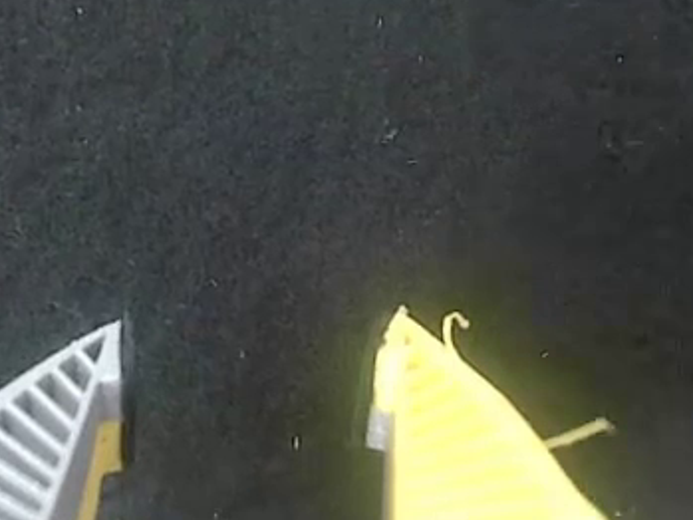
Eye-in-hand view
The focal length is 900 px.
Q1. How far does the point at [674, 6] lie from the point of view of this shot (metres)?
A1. about 0.200 m

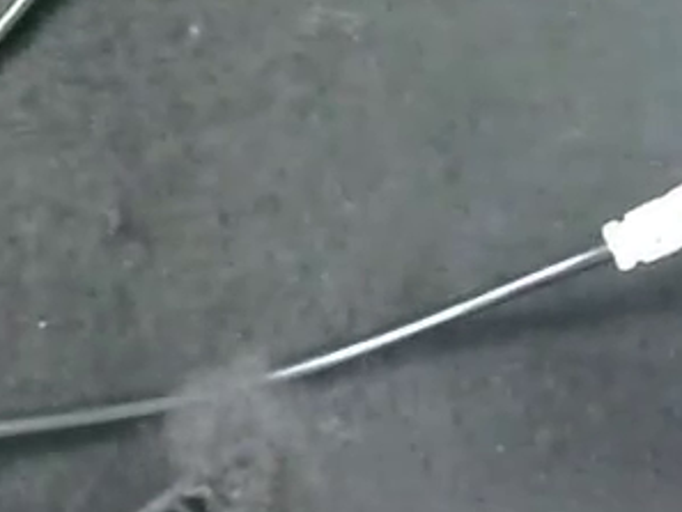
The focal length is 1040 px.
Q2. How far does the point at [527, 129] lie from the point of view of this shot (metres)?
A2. about 0.179 m

